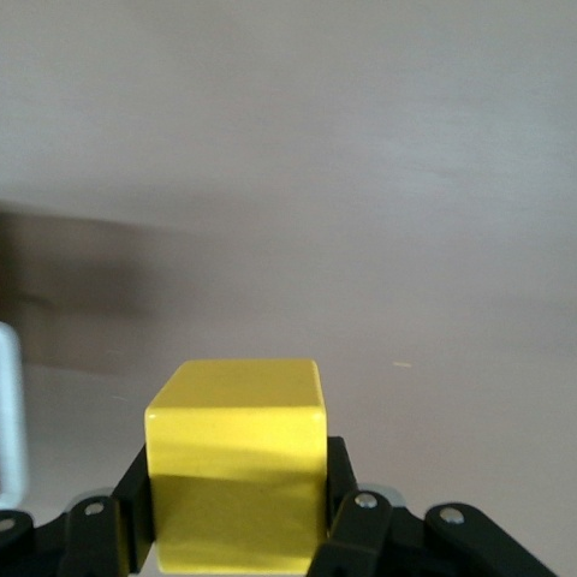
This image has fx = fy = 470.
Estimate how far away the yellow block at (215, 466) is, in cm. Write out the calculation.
True size ~ 4.9 cm
Edge pixels: (149, 466), (326, 466)
Size in the image = 326 - 149 = 177 px
Depth = focal length * true size / size in the image = 470 * 4.9 / 177 = 13.0 cm
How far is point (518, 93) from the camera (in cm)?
43.0
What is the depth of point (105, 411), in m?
0.53
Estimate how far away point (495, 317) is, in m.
0.48
